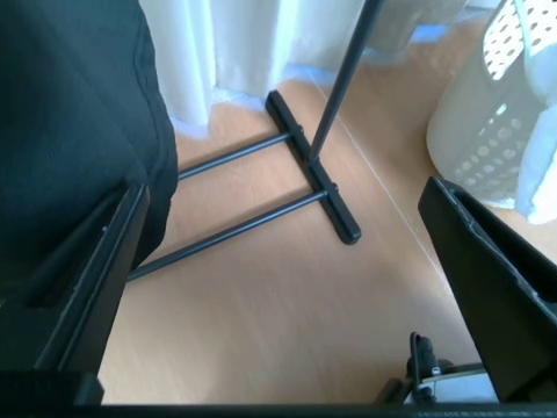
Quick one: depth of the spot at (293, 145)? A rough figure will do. Looks like 89 centimetres.
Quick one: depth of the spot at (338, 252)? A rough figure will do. Looks like 81 centimetres.
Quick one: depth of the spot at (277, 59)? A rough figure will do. Looks like 83 centimetres.
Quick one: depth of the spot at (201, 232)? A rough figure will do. Looks like 79 centimetres.
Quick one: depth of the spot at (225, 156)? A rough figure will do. Looks like 84 centimetres.
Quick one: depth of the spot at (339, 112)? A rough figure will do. Looks like 96 centimetres.
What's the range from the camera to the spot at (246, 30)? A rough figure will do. About 74 centimetres.
